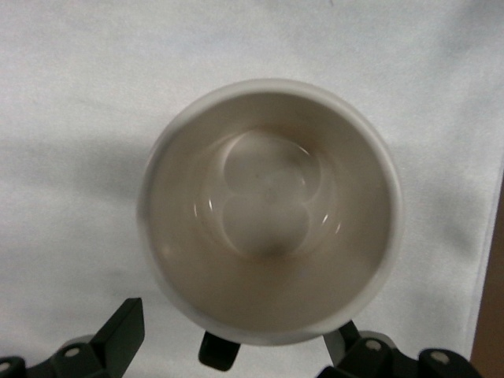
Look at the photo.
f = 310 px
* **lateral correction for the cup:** right: 2.1 cm
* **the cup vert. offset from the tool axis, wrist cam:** up: 5.0 cm
